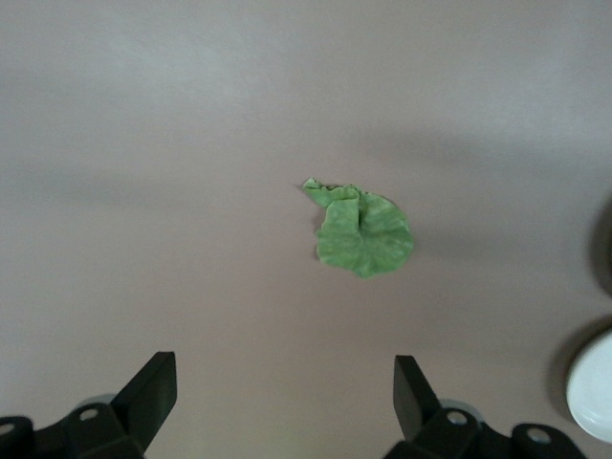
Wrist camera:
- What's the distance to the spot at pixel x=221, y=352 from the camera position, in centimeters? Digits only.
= 51.0
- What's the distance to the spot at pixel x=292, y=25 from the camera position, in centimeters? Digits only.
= 37.9
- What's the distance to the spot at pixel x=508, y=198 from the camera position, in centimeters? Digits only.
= 43.0
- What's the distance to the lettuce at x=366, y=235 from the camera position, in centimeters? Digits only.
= 43.6
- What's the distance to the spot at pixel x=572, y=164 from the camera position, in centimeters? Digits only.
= 41.6
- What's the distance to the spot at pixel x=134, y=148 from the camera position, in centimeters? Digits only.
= 42.4
